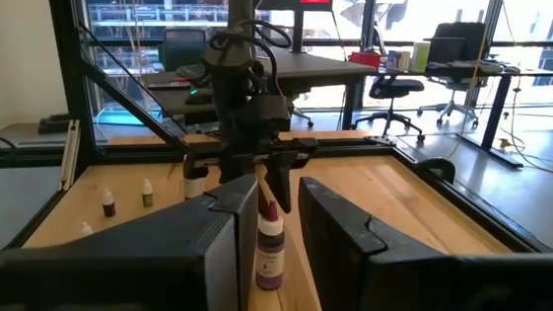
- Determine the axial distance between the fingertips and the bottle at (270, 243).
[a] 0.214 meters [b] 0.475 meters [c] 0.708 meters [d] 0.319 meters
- [a] 0.214 meters
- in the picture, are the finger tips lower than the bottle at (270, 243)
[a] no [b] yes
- [a] no
